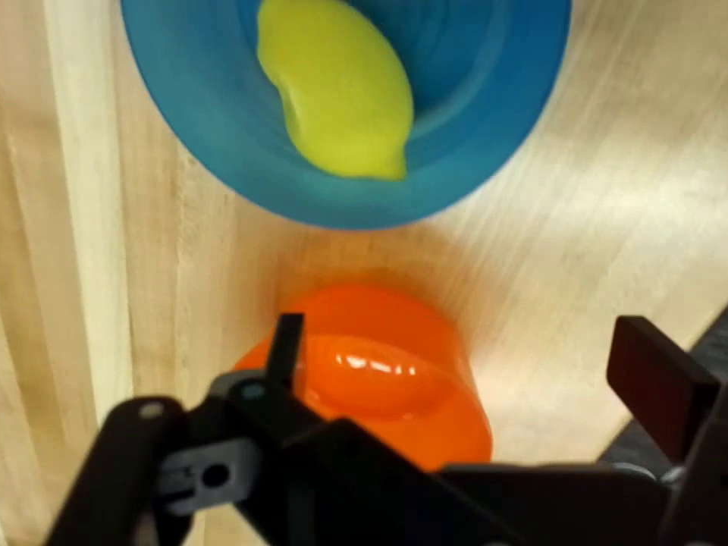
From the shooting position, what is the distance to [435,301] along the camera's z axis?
0.25 m

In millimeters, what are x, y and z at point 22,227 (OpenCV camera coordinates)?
(-172, -23, 279)

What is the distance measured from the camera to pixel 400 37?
0.19 meters

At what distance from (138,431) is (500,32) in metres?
0.15

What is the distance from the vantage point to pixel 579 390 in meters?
0.27

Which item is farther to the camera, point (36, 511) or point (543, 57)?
point (36, 511)

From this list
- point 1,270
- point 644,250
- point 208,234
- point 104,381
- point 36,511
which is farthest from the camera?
point 36,511

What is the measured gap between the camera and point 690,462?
88 mm

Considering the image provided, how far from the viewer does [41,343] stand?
331mm

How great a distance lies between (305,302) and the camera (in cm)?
25.9

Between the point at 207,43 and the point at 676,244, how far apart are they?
18.9 centimetres

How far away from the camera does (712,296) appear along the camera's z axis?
0.738ft

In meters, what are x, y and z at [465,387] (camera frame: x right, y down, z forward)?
(0.039, 0.045, 0.218)

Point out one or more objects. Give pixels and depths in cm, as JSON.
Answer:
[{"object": "counter", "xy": [629, 190], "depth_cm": 20.7}, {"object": "blue bowl", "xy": [494, 105], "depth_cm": 17.2}, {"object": "orange bowl", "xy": [394, 387], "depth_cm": 28.4}, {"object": "lemon", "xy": [341, 91], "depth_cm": 16.1}]

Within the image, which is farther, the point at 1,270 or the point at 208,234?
the point at 1,270

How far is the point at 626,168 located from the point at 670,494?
5.87 inches

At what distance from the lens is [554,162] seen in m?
0.21

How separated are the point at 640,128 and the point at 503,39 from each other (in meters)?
0.06
